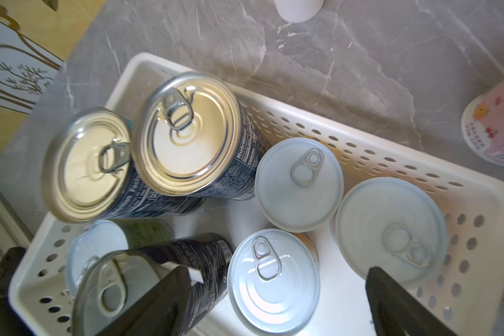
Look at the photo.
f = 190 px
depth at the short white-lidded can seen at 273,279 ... 15.2 centimetres
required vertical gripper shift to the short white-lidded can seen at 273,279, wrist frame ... 5.4 centimetres down
